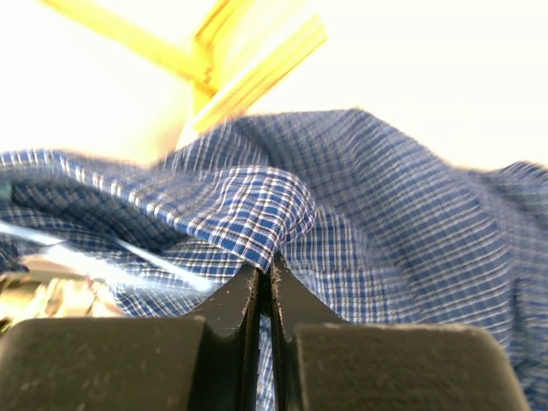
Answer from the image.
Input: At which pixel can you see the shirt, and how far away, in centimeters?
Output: column 385, row 197, 24 centimeters
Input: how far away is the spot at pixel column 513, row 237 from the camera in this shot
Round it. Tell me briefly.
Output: Somewhere near 22 centimeters.
